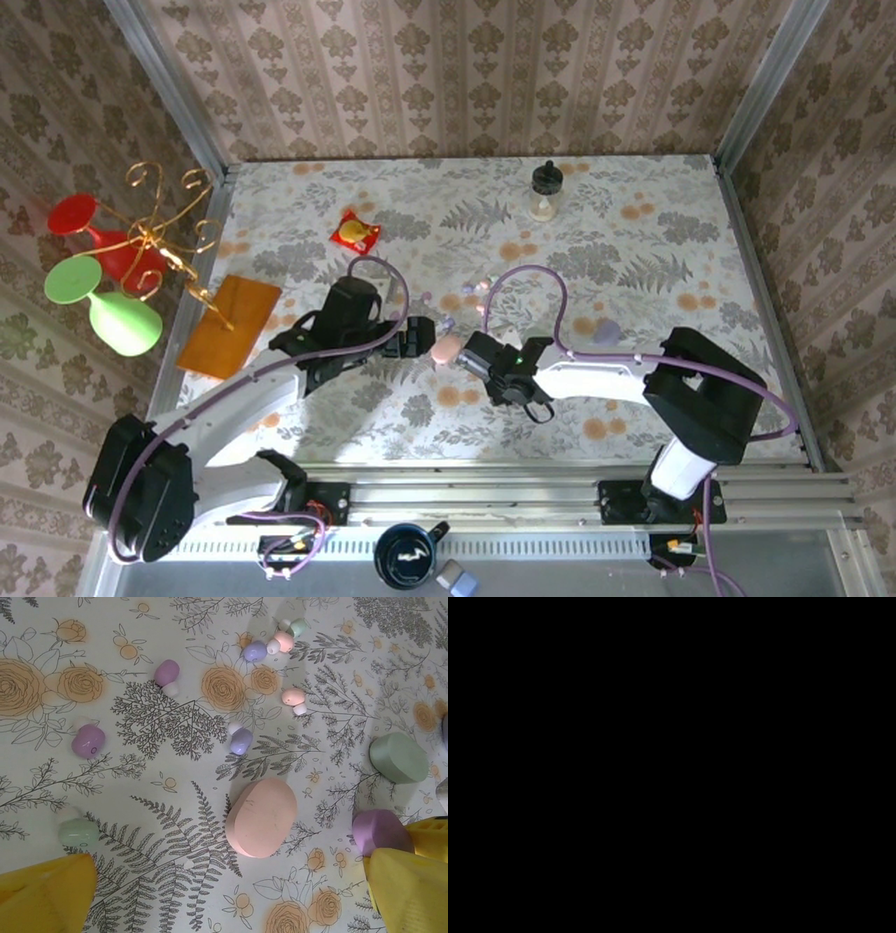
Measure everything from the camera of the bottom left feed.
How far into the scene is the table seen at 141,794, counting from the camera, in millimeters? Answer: Approximately 185 millimeters.
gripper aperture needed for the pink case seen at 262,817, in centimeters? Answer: Somewhere near 4.4 centimeters.
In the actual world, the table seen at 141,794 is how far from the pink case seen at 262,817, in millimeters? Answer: It's about 85 millimeters.
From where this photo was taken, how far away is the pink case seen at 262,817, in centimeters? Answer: Looks like 18.7 centimeters.
